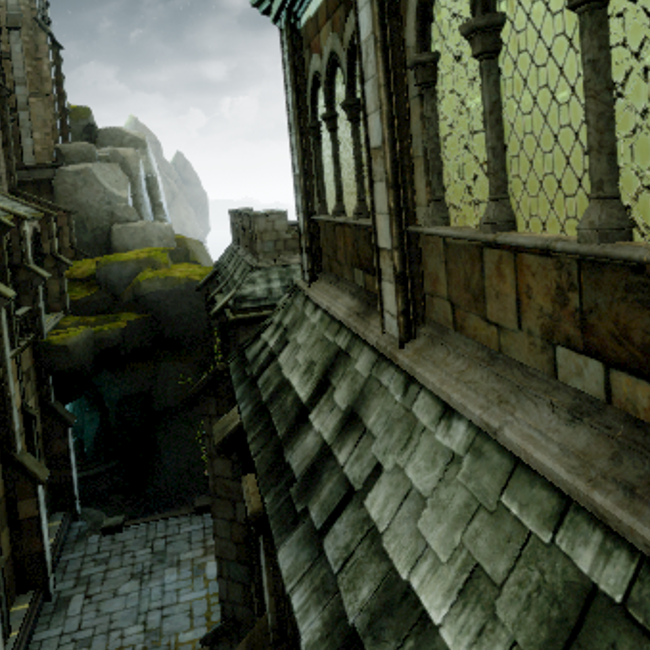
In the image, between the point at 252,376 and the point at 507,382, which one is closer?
the point at 507,382

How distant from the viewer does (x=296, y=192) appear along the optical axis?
890cm

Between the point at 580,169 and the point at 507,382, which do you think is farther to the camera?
the point at 580,169

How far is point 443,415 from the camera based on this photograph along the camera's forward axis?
3999 millimetres

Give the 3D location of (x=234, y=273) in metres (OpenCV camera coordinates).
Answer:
(-4.01, -2.54, 28.22)

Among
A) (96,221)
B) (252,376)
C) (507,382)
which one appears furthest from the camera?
(96,221)

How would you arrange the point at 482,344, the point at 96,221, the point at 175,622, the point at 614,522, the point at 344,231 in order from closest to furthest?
the point at 614,522 → the point at 482,344 → the point at 344,231 → the point at 175,622 → the point at 96,221

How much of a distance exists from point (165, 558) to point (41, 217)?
60.5 feet

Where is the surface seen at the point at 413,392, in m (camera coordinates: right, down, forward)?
(0.65, 0.45, 4.51)

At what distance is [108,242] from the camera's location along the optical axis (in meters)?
41.7

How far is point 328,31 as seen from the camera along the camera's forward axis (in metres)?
6.50

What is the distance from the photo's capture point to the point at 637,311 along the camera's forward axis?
98.1 inches

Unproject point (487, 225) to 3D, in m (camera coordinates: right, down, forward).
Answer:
(0.97, -0.60, 3.53)

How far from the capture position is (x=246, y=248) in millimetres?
29112

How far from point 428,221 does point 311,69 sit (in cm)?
416

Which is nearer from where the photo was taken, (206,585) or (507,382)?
(507,382)

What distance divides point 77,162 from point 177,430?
20205mm

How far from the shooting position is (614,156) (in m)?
2.52

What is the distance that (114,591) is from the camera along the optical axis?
25.5m

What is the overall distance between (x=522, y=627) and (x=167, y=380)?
111 feet

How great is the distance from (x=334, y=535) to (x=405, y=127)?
3.01 m

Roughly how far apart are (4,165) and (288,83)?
35882 millimetres

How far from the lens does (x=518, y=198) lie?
3.57m
